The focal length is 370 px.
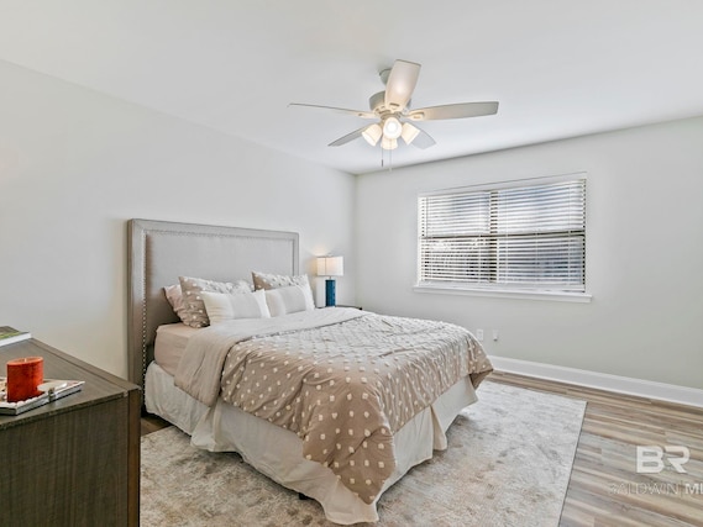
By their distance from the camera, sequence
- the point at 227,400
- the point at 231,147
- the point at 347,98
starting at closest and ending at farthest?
1. the point at 227,400
2. the point at 347,98
3. the point at 231,147

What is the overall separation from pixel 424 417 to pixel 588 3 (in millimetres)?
2402

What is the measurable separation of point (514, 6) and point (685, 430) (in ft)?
10.3

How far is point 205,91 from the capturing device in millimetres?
2826

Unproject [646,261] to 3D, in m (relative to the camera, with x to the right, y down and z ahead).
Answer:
(2.73, -0.02, 3.30)

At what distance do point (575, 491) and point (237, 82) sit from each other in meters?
3.33

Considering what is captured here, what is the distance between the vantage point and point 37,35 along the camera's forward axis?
2.17m

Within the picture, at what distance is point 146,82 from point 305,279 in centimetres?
226

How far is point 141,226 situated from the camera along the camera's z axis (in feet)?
9.97

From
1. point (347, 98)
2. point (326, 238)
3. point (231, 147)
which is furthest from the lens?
point (326, 238)

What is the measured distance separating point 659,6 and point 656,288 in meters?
2.45

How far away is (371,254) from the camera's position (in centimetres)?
527

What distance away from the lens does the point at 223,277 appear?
11.8ft

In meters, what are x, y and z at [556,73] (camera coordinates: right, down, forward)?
(1.38, -1.28, 2.43)

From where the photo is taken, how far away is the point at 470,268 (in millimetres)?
4450

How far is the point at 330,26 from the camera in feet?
6.59

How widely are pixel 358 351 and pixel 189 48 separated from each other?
6.85 ft

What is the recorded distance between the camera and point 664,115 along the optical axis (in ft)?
10.1

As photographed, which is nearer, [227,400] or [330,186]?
[227,400]

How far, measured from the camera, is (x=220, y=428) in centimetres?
241

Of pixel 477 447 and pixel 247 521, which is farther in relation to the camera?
pixel 477 447

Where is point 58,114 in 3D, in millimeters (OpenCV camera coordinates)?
(-2072, -1059, 2691)

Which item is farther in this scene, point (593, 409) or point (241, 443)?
point (593, 409)
